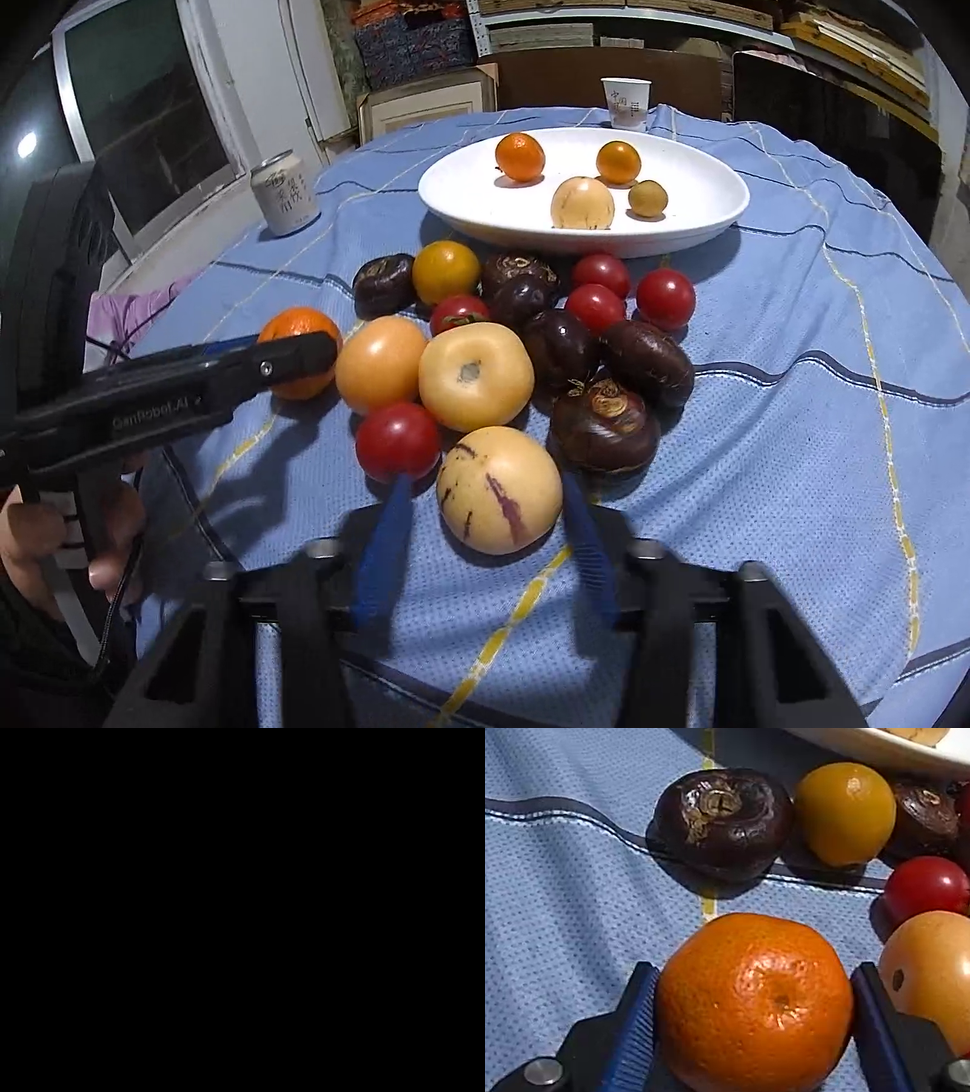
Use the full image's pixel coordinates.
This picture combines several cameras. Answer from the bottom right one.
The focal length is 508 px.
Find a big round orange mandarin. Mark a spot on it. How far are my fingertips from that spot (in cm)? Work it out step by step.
Where the fingertips would meet: pixel (752, 983), depth ≈ 13.1 cm
Big round orange mandarin: pixel (755, 1010), depth ≈ 9.8 cm
Forward = object depth - fingertip depth = 9.8 - 13.1 = -3.3 cm
Right of the fingertips ≈ 0.1 cm
Down from the fingertips ≈ -0.3 cm
Total distance = sqrt(forward^2 + right^2 + down^2) = sqrt((-3.3)^2 + 0.1^2 + (-0.3)^2) = 3.3 cm
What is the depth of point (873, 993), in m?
0.10
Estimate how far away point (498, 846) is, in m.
0.15
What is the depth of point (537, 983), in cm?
12.4
